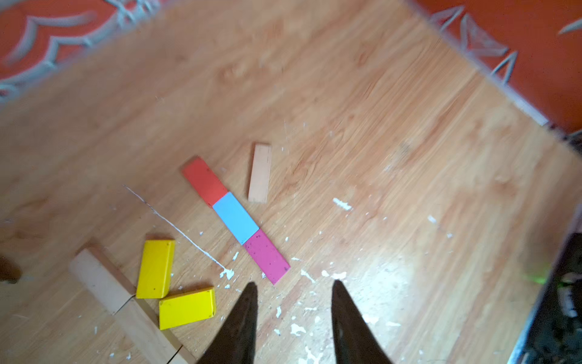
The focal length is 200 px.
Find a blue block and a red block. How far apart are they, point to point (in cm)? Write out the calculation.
Blue block: at (229, 209), depth ≈ 26.1 cm
Red block: at (197, 171), depth ≈ 27.0 cm
Gap in the image plane ≈ 6.4 cm
Depth gap = 27.0 - 26.1 = 0.9 cm
Straight-line distance = √(gap in the image plane² + depth gap²) = √(6.4² + 0.9²) = 6.5 cm
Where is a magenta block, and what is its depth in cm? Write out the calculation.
Pixel: (259, 247)
Edge pixels: (251, 236), (282, 276)
Size in pixels = √((282 - 251)² + (276 - 236)²) = 51 px
Physical size ≈ 5.9 cm
Distance = focal length · physical size / size in pixels = 200 · 5.9 / 51 = 23.1 cm
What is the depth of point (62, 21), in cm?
28.3
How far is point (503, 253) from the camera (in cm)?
31.1
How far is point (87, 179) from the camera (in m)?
0.262
